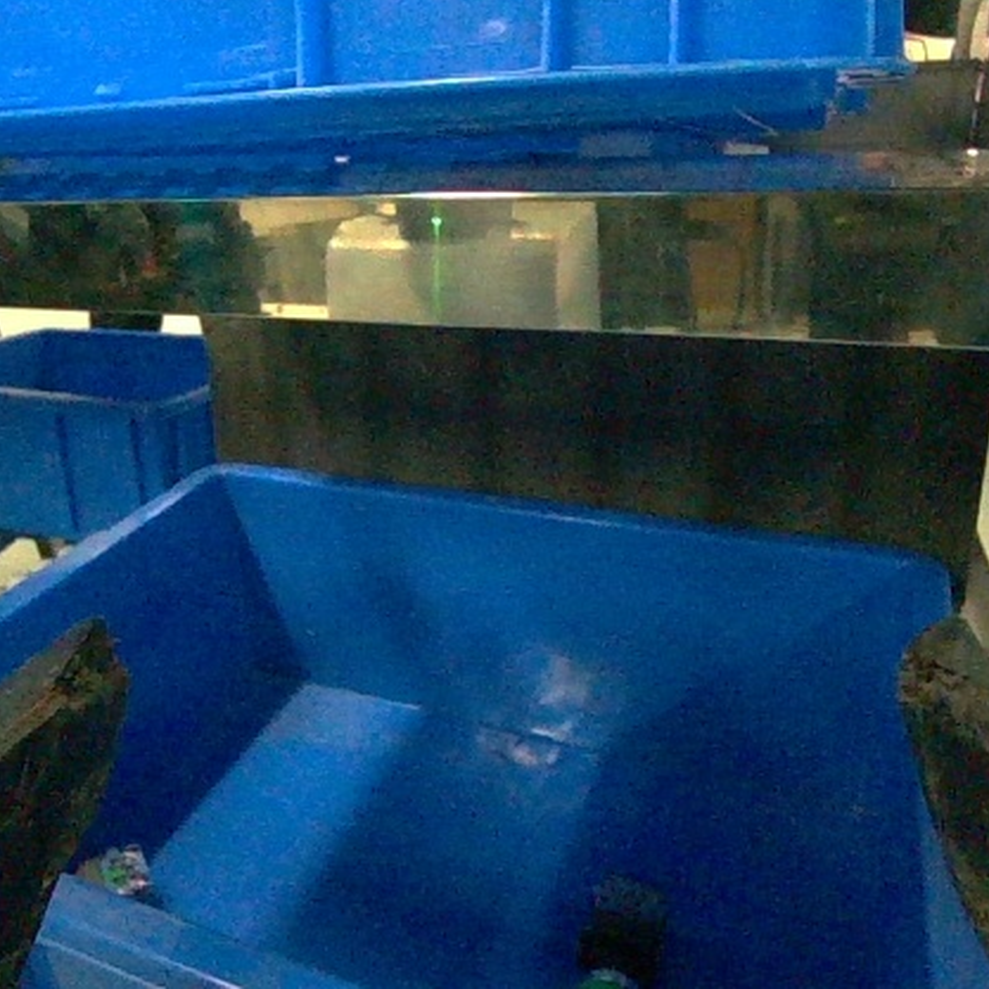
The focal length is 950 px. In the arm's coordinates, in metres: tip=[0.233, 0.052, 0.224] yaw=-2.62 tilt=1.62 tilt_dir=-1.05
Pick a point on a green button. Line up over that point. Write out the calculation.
Green button: pixel (620, 923)
Spot straight below the gripper: below the picture
Error right in the picture ≈ 0.032 m
Error up in the picture ≈ 0.218 m
Picture right, in the arm's axes = (cos(yaw), sin(yaw)) = (cos(-2.62), sin(-2.62)) = (-0.867, -0.498)
Picture up, in the arm's axes = (-sin(yaw), cos(yaw)) = (0.498, -0.867)
Move = error right * picture right + error up * picture up = 0.032 * (-0.867, -0.498) + 0.218 * (0.498, -0.867) = (0.081, -0.205) m
Target = tip + move = (0.233, 0.052) + (0.081, -0.205) = (0.314, -0.153) m
Distance to move = sqrt(0.081^2 + (-0.205)^2) = 0.220 m
Lined up before the move (within 0.02 m)? 0.220 >= 0.02, so no
